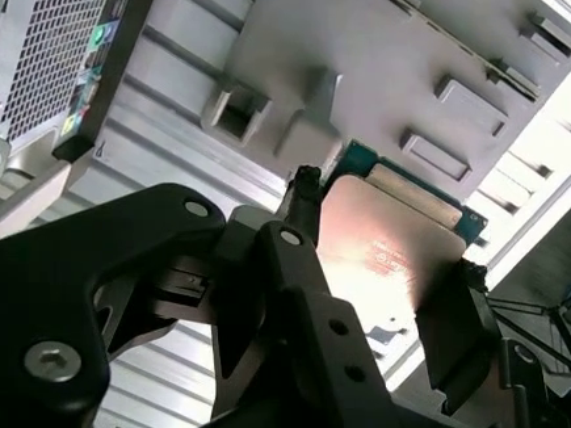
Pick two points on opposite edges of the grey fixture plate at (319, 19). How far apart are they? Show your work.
Actual size ≈ 23.9 cm
Opposite edges: (231, 51), (551, 92)
Size in pixels = sqrt((551 - 231)^2 + (92 - 51)^2) = 323 px
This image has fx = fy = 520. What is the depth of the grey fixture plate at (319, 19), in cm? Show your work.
Depth = focal length * actual size / size in pixels = 520 * 23.9 / 323 = 38.5 cm
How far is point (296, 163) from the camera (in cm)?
27.6
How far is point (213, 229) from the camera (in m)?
0.10
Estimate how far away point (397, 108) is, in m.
0.40
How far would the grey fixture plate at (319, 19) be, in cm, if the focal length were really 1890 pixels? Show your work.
Depth = focal length * actual size / size in pixels = 1890 * 23.9 / 323 = 139.8 cm
